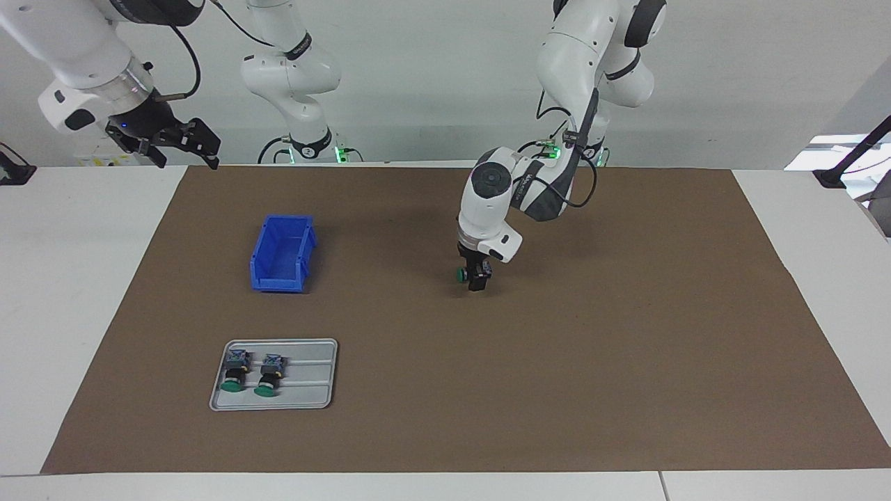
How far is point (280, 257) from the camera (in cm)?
105.1
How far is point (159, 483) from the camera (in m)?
0.765
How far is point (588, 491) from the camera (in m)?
0.771
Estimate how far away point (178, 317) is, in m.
0.952
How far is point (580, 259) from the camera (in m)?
1.067
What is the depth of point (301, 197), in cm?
117.3
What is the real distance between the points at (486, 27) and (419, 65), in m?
0.283
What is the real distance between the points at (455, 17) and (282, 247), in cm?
102.1
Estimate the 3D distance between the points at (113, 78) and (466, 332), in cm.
73.2
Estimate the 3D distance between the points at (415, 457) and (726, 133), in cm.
202.8
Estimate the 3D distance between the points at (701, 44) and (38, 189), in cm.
221.2
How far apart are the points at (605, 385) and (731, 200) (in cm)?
71.0
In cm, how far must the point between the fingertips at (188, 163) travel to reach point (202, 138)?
11.0
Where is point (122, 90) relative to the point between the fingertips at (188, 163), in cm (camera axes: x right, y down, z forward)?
3.1, -5.3, -19.1
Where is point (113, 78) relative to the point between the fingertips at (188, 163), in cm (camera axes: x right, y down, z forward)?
3.2, -6.2, -20.7
